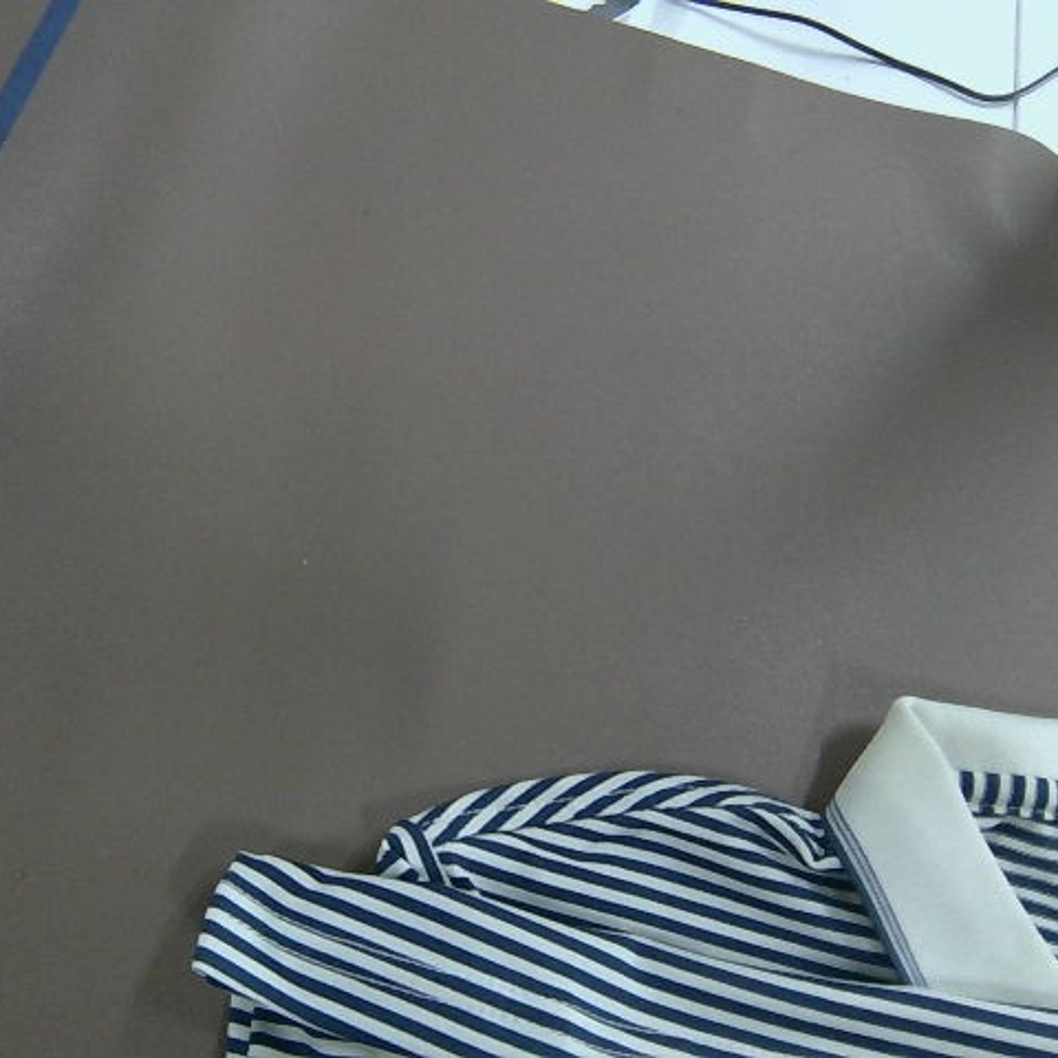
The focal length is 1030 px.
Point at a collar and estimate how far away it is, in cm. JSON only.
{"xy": [957, 931], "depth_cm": 26.5}
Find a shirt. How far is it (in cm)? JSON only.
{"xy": [624, 913], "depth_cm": 26.2}
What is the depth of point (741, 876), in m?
0.267
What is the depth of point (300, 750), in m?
0.269
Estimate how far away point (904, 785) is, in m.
0.273
